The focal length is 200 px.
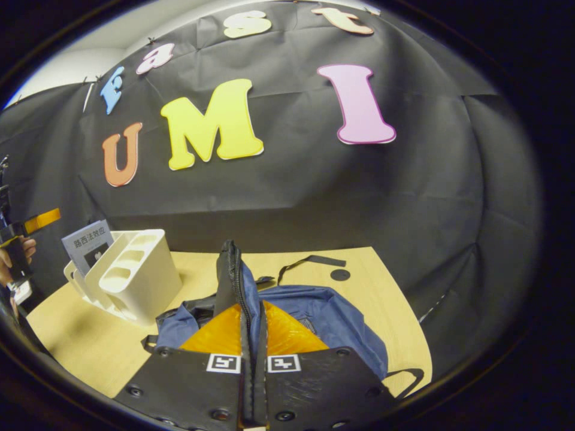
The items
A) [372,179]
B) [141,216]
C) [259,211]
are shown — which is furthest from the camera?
[141,216]

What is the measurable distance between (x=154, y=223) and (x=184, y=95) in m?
0.587

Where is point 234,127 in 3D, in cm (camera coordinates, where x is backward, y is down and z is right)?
(-51.9, -30.1, -14.3)

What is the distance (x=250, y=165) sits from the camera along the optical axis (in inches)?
21.47

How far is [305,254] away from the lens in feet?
2.053

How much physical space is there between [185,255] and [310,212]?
1.614 ft

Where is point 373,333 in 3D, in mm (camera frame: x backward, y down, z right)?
(-258, 220, 163)

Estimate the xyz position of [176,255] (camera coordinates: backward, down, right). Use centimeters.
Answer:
(-66.1, 17.3, -42.4)

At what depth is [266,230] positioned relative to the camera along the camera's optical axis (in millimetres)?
606

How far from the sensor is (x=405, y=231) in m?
0.544

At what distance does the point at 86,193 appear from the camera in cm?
69.0

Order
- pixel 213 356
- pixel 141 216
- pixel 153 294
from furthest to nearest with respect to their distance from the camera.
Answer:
pixel 141 216
pixel 153 294
pixel 213 356

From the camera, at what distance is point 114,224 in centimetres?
71.0

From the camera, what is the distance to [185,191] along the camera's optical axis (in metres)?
0.603

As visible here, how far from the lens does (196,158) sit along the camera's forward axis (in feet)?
1.867

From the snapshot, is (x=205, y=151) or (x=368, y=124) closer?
(x=368, y=124)

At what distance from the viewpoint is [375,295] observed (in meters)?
0.399

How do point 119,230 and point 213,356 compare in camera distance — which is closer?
point 213,356

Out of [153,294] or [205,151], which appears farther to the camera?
[205,151]

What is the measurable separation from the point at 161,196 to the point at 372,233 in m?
0.755

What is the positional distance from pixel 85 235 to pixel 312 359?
0.640 meters

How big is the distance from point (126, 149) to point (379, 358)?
1.098m

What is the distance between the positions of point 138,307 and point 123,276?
0.351 ft
